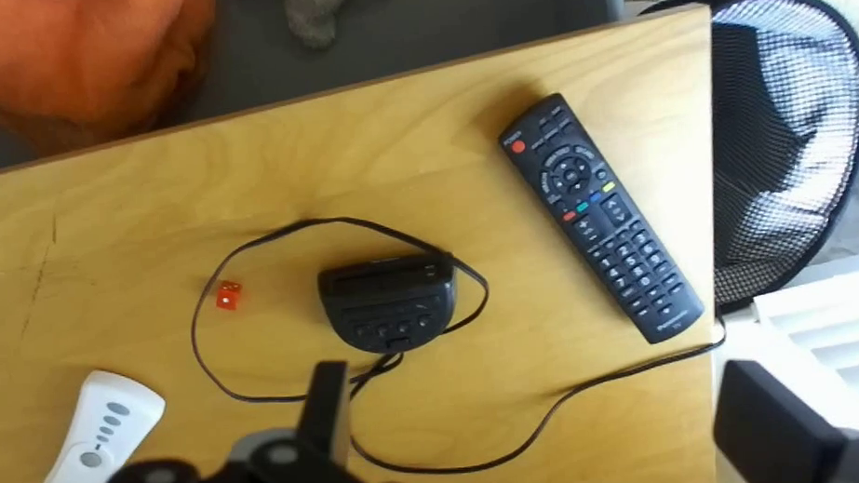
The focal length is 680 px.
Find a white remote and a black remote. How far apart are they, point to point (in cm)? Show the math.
White remote: at (119, 406), depth ≈ 54.3 cm
Black remote: at (549, 148), depth ≈ 47.2 cm
Offset in the image plane ≈ 37.7 cm
Depth offset = 54.3 − 47.2 = 7.1 cm
Distance = √(offset in the image plane² + depth offset²) = √(37.7² + 7.1²) = 38.4 cm
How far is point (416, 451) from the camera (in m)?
0.616
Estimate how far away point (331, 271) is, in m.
0.517
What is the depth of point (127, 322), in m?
0.530
